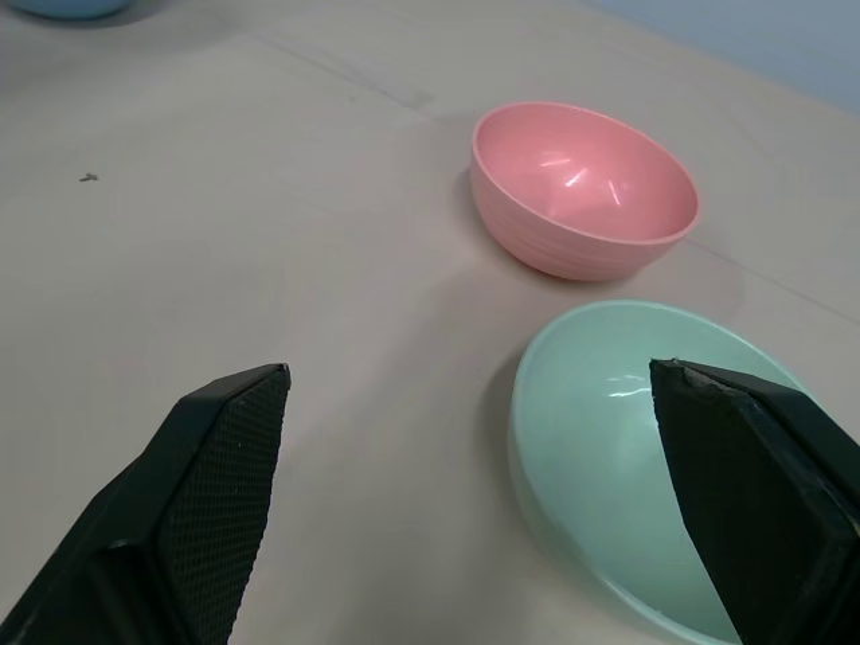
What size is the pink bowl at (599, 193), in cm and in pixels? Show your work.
Physical size ≈ 12.5 cm
Endpoints: (472, 183), (696, 201)
Apparent size = √((696 - 472)² + (201 - 183)²) = 225 px
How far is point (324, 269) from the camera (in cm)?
27.5
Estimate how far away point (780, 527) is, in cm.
6.4
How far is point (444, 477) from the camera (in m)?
0.212
